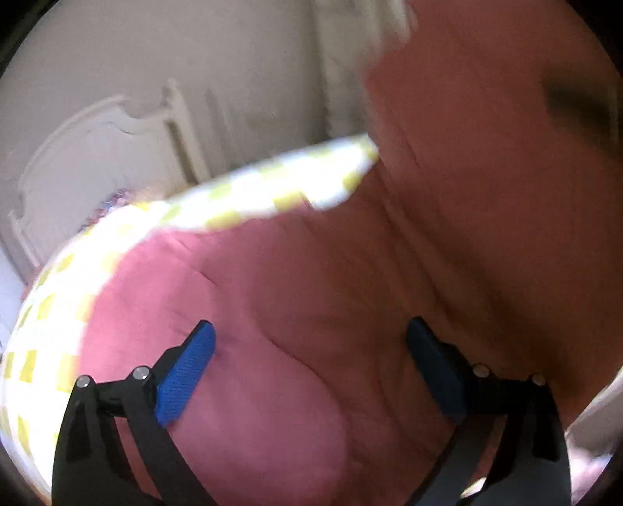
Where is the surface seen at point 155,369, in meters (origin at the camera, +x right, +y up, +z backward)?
(-0.056, -0.041, -0.068)

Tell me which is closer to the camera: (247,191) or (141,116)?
(247,191)

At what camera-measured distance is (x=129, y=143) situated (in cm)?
86.6

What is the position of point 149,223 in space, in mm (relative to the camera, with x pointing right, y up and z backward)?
(-343, 74, -428)

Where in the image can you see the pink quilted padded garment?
(311, 273)

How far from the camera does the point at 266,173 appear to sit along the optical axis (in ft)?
1.570

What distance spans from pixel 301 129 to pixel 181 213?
988 mm

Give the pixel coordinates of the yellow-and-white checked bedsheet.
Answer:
[249,195]

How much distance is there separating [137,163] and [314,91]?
1.010 metres

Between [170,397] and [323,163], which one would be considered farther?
[323,163]

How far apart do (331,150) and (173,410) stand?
1.872 feet

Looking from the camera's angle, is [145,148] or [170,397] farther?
[145,148]

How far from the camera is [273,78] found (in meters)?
0.958

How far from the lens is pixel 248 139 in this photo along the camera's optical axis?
1114 millimetres

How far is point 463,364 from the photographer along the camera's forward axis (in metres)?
0.069

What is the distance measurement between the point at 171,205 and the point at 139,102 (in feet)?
2.959

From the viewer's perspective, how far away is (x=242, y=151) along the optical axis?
1135 mm

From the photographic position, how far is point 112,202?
2.608 feet

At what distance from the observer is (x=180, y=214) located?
41.8 cm
